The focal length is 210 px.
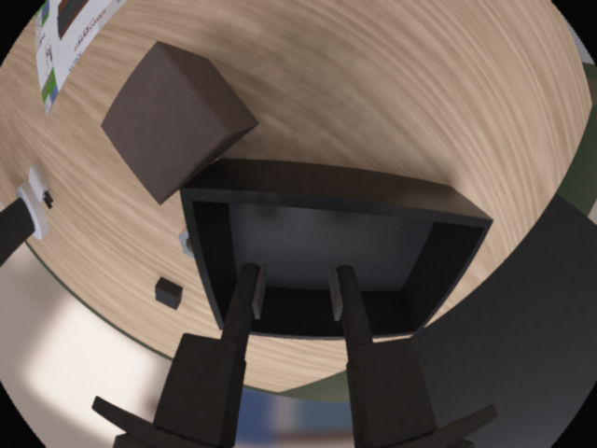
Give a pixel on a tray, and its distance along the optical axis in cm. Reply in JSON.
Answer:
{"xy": [315, 240], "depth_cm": 13.3}

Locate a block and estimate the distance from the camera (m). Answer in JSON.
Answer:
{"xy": [174, 119], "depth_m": 0.055}

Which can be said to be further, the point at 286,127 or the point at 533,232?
the point at 533,232

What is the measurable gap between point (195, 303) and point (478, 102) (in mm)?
286

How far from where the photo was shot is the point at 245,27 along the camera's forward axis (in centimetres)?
7.1

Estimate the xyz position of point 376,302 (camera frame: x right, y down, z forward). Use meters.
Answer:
(0.061, 0.062, 0.149)

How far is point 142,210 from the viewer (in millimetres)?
128

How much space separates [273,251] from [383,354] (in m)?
0.098

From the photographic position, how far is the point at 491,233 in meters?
0.132

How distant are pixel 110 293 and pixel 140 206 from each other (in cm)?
19.4

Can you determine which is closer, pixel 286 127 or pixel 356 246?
pixel 286 127

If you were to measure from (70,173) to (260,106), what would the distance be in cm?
19.6

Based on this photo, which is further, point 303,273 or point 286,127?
point 303,273

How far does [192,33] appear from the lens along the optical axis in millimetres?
69

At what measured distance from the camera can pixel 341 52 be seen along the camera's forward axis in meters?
0.078

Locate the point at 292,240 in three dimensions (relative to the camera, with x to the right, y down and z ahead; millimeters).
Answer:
(-4, 10, 134)

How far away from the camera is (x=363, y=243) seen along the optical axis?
0.134 m

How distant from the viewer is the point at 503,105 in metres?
0.077

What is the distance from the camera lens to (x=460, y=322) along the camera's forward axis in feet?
1.256
